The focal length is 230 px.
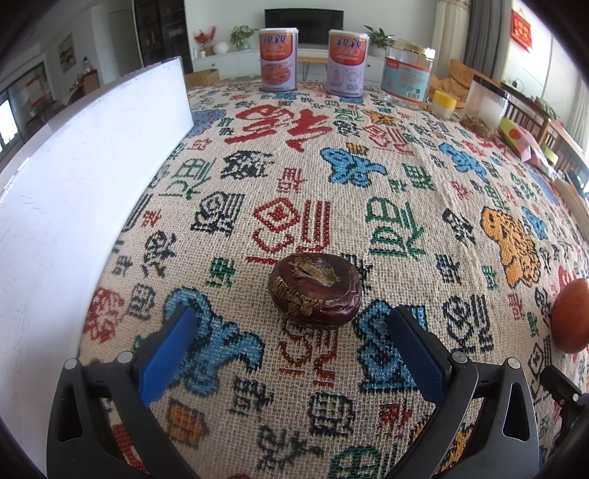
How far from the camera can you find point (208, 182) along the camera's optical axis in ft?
0.576

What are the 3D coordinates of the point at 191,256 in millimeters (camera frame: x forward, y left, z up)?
(133, 63, -8)

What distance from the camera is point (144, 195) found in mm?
171

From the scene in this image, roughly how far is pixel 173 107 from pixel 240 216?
16.7 cm

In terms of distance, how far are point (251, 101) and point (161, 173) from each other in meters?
0.194

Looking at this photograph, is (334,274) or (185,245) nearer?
(334,274)

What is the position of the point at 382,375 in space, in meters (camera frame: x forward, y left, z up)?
(0.092, -0.045, -0.065)

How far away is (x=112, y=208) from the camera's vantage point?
13.3 cm

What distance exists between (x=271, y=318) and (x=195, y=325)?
0.041 metres

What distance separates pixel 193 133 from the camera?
236 mm

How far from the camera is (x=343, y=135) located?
0.224 m

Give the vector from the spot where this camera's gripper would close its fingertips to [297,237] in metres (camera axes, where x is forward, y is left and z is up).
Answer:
(0.012, -0.004, 0.039)

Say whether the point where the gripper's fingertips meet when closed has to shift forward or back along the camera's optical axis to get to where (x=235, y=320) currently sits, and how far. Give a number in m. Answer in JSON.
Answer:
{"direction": "back", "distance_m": 0.020}

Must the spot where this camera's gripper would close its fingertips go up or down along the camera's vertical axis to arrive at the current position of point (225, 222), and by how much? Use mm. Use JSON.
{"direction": "up", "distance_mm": 49}

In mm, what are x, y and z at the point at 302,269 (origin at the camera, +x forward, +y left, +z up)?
(101, -5, -11)

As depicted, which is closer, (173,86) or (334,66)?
(173,86)

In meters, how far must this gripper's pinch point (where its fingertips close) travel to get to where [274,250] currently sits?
0.033

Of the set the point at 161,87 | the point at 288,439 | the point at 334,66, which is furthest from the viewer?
the point at 334,66

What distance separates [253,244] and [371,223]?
81mm

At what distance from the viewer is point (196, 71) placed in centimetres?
200.5

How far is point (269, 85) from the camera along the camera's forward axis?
1.039 ft

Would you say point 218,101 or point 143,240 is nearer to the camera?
point 143,240

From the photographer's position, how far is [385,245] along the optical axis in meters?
0.138

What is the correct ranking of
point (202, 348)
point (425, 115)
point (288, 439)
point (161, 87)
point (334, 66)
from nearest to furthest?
point (288, 439), point (202, 348), point (161, 87), point (334, 66), point (425, 115)

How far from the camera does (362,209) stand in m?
0.157

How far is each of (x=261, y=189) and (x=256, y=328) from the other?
103mm

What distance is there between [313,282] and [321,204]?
0.078 m
